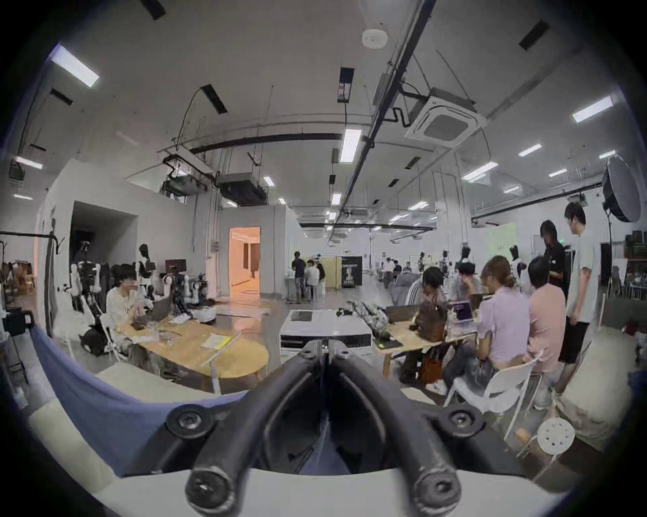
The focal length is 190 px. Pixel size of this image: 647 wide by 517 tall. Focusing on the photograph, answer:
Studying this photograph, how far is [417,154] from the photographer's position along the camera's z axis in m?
5.883

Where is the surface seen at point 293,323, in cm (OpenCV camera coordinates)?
(-21.2, 45.7, 130.1)

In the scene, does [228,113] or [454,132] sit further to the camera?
[228,113]

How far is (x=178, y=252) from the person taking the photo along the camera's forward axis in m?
4.524

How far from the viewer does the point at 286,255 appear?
620.3 centimetres

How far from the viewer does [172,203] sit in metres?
4.259

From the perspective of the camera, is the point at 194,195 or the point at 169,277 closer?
the point at 169,277

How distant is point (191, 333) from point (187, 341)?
0.142 m

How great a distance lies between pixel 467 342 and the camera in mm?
1090

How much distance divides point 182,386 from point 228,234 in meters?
5.705

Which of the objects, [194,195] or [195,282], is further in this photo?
[194,195]

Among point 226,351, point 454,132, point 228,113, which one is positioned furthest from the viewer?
point 228,113

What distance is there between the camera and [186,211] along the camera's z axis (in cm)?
485.6

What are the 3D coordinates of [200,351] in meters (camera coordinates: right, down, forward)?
(-0.761, 0.572, 0.940)

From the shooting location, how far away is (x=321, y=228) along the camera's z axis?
813.1 centimetres

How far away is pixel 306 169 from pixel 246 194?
329.8cm

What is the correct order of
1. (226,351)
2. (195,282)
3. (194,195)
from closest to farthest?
(226,351), (195,282), (194,195)

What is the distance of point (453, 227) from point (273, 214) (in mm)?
5851

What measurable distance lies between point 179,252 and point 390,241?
7927mm

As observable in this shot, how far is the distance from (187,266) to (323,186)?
6536 mm

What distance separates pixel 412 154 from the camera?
231.86 inches

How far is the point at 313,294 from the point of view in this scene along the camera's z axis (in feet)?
19.415

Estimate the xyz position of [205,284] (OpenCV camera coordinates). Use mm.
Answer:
(-2313, 504, 3279)
